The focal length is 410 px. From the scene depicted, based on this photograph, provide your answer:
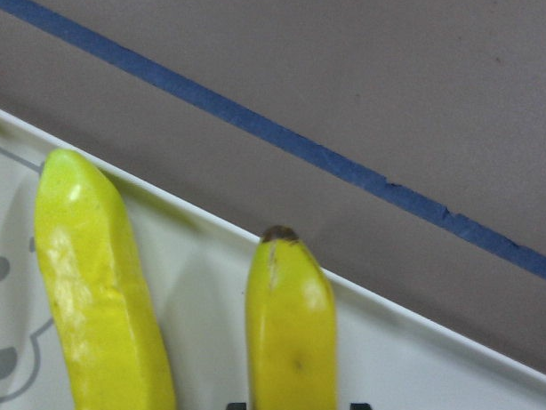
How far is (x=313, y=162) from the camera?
0.607ft

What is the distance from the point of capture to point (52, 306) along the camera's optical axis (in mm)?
142

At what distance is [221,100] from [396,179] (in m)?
0.086

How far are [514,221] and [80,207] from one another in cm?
18.2

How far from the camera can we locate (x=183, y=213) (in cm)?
17.2

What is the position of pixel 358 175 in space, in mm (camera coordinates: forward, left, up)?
(186, -38, 13)

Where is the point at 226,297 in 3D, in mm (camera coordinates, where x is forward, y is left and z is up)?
(174, 20, -39)

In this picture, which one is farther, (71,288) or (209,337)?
(209,337)

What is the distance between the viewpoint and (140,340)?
0.143 m

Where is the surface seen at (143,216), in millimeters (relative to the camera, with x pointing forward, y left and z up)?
(175, 55, -5)

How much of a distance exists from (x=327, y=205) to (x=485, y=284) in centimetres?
7.8

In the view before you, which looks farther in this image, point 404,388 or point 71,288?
point 404,388

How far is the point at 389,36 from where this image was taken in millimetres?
192

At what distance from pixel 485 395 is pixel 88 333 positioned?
16.2 centimetres

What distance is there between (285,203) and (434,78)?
0.298ft

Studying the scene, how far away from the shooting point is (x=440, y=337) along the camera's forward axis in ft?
0.568

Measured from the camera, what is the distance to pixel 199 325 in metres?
0.172

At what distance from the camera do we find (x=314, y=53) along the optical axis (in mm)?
190

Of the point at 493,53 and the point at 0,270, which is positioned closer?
the point at 0,270

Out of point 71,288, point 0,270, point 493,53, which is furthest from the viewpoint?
point 493,53

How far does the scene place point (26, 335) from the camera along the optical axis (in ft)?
0.555

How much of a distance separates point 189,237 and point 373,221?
0.264 ft

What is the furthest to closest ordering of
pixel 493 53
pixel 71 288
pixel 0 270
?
1. pixel 493 53
2. pixel 0 270
3. pixel 71 288
